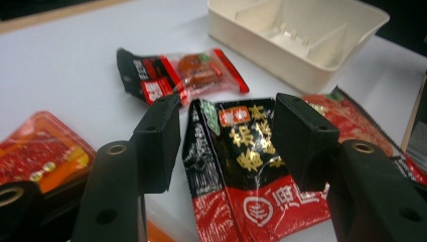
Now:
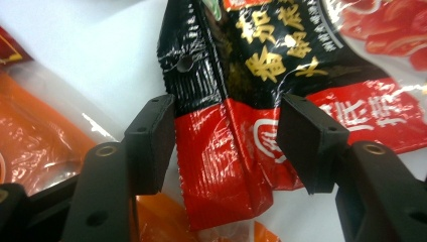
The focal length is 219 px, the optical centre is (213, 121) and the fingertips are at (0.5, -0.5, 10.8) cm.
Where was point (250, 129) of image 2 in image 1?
[241, 205]
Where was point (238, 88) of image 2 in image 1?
[232, 177]
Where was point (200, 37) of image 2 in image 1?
[207, 146]
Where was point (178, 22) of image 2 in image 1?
[194, 138]
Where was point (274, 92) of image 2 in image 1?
[256, 178]
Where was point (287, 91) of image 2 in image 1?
[264, 177]
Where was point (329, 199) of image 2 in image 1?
out of view
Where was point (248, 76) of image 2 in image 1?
[238, 168]
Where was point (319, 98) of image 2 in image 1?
[284, 181]
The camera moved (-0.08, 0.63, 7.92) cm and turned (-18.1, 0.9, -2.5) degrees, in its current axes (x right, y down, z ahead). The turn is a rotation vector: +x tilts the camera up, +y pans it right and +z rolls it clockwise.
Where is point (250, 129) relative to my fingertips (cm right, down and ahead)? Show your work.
Same point in image 1: (241, 205)
Lens distortion: small
Corrected for the turn = (241, 205) rotated by (18.1, -0.9, 2.5) degrees = (234, 133)
Shift in x = 234 - 250 = -16 px
Pixels from centre = 234 - 213 = 21 px
Depth = (focal length * move right - pixels from centre * move ahead) / shift = (219 * (-0.08) - 21 * 7.92) / (-16) = (-17.52 - 166.32) / (-16) = -183.84 / (-16) = 11.5 cm
Right of the camera = (x - centre x) * depth / focal length = (250 - 213) * 11.5 / 219 = 1.9 cm
Down from the camera = (y - centre y) * depth / focal length = (129 - 121) * 11.5 / 219 = 0.4 cm
Offset = (right, down, depth) - fingertips = (1.9, 0.4, 11.5) - (0.5, -0.5, 10.8) = (1.4, 0.9, 0.7) cm
Between the fingers? maybe
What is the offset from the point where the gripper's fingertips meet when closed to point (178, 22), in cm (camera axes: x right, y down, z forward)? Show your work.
Same point in image 1: (194, 138)
Lens distortion: small
Corrected for the turn = (194, 138) rotated by (18.1, -0.9, 2.5) degrees = (191, 67)
Shift in y = 67 - 22 = 45 px
Pixels from centre = 67 - 121 = -54 px
Depth = (focal length * move down - pixels from centre * move ahead) / shift = (219 * 0.63 - (-54) * 7.92) / 45 = (137.97 - (-427.68)) / 45 = 565.65 / 45 = 12.6 cm
Right of the camera = (x - centre x) * depth / focal length = (178 - 213) * 12.6 / 219 = -2.0 cm
Down from the camera = (y - centre y) * depth / focal length = (22 - 121) * 12.6 / 219 = -5.7 cm
Offset = (right, down, depth) - fingertips = (-2.0, -5.7, 12.6) - (0.5, -0.5, 10.8) = (-2.5, -5.2, 1.8) cm
Between the fingers? no
